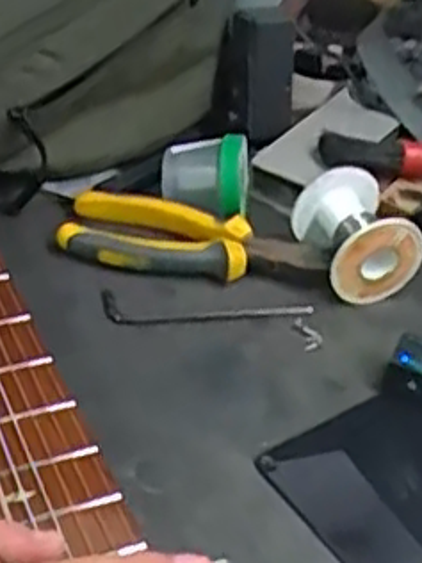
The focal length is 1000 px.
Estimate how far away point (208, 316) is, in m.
0.531
